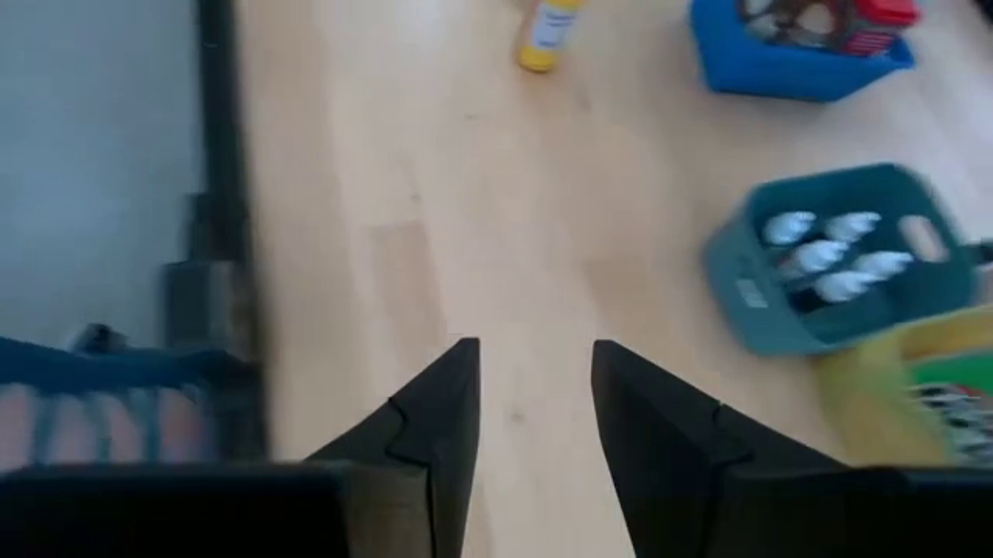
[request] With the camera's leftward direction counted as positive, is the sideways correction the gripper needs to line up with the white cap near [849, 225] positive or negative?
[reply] negative
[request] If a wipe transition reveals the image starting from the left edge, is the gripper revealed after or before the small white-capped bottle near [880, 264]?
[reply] before
